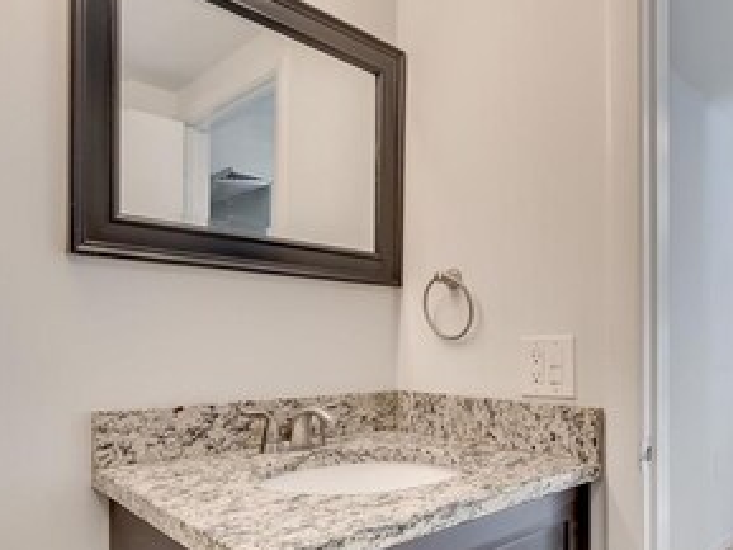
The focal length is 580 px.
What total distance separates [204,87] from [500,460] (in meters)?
0.93

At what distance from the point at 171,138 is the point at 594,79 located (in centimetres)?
80

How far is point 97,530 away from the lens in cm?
99

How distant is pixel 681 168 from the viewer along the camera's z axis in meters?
2.65

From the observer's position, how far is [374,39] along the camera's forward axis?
1.53 meters

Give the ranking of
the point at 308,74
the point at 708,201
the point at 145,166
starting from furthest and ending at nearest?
the point at 708,201, the point at 308,74, the point at 145,166

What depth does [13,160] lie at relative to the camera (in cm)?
103

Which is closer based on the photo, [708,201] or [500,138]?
[500,138]

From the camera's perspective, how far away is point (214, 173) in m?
1.23

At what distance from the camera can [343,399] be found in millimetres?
1360

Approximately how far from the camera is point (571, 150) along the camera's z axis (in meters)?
1.16

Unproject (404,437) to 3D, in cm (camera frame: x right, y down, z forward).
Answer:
(10, 40, 136)

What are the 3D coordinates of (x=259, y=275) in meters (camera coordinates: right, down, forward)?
(-0.22, 0.02, 1.28)

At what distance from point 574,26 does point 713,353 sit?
87.5 inches

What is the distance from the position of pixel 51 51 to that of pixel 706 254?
2.75 meters

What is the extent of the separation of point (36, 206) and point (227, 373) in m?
0.43

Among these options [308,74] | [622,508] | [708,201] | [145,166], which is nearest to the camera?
[622,508]

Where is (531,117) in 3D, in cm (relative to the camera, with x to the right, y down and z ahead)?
(35, -31, 124)

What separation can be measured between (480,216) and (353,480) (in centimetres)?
64

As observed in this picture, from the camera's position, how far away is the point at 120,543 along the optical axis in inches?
38.0

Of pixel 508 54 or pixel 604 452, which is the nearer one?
pixel 604 452

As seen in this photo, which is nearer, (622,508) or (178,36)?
(622,508)

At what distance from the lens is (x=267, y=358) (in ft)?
4.13
